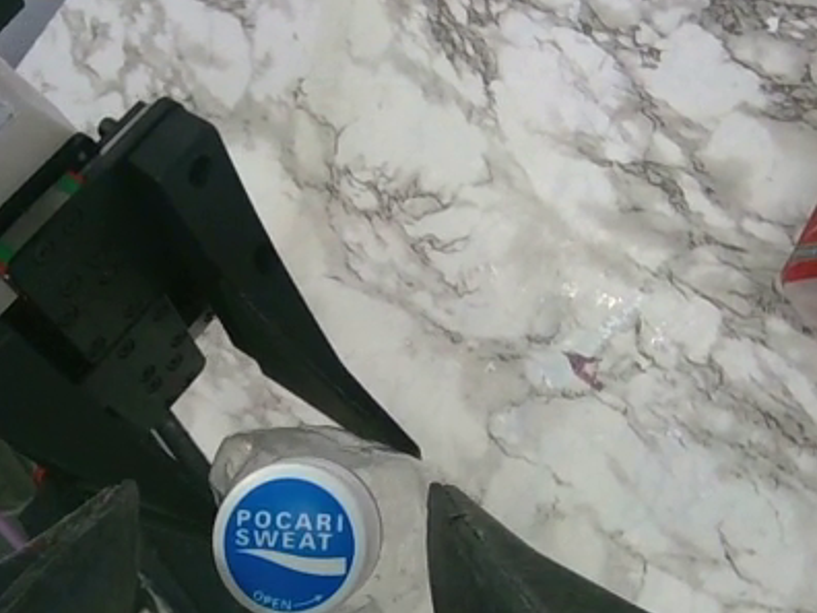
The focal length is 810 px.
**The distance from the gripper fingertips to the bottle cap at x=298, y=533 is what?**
0.3 inches

